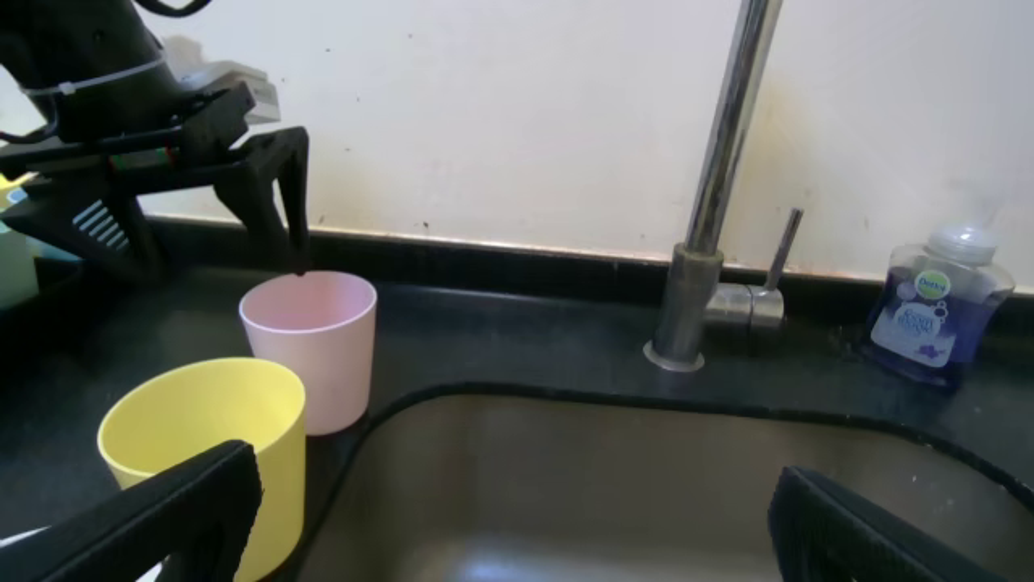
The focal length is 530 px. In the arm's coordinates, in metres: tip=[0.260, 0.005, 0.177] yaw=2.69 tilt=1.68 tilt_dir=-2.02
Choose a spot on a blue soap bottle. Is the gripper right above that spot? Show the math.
Blue soap bottle: at (936, 307)
Where the gripper would land: below the picture
Offset right in the picture ~ 0.291 m
Offset up in the picture ~ 0.279 m
Picture right, in the arm's axes = (cos(yaw), sin(yaw)) = (cos(2.69), sin(2.69)) = (-0.900, 0.436)
Picture up, in the arm's axes = (-sin(yaw), cos(yaw)) = (-0.436, -0.900)
Move = offset right * picture right + offset up * picture up = 0.291 * (-0.900, 0.436) + 0.279 * (-0.436, -0.900) = (-0.384, -0.124) m
Goal = tip + move = (0.260, 0.005) + (-0.384, -0.124) = (-0.124, -0.119) m
Distance to move = sqrt((-0.384)**2 + (-0.124)**2) = 0.404 m
Lined up (within 0.02 m)? 0.404 >= 0.02, so no
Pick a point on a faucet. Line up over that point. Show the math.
Faucet: at (721, 193)
Where the gripper would land: below the picture
Offset right in the picture ~ 0.117 m
Offset up in the picture ~ 0.272 m
Picture right, in the arm's axes = (cos(yaw), sin(yaw)) = (cos(2.69), sin(2.69)) = (-0.900, 0.436)
Picture up, in the arm's axes = (-sin(yaw), cos(yaw)) = (-0.436, -0.900)
Move = offset right * picture right + offset up * picture up = 0.117 * (-0.900, 0.436) + 0.272 * (-0.436, -0.900) = (-0.224, -0.194) m
Goal = tip + move = (0.260, 0.005) + (-0.224, -0.194) = (0.036, -0.189) m
Distance to move = sqrt((-0.224)**2 + (-0.194)**2) = 0.296 m
Lined up already (within 0.02 m)? 0.296 >= 0.02, so no
